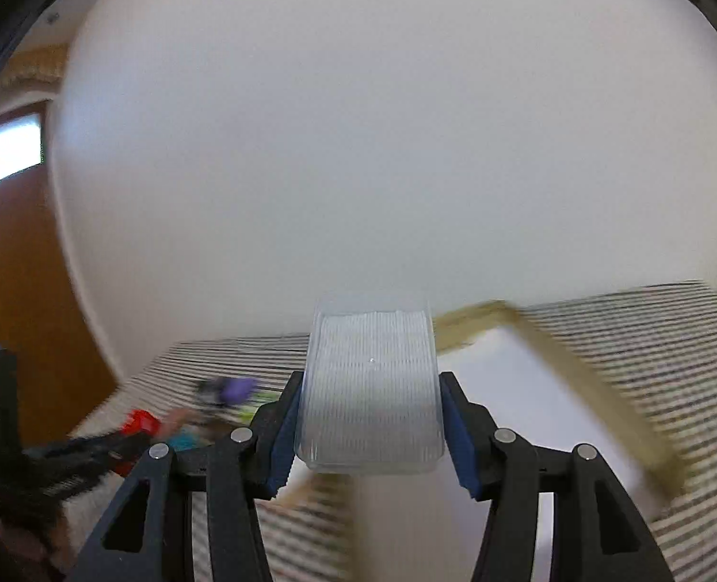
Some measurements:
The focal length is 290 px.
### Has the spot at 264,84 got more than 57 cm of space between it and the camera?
No.

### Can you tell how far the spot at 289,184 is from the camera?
43.8 cm.

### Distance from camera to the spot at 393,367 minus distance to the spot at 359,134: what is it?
-25.0 cm.

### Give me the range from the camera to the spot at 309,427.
10.1 cm.

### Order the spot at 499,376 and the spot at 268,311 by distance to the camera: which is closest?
The spot at 499,376.

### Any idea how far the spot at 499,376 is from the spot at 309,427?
22.5 cm.

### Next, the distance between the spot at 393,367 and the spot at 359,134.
35.5 cm.

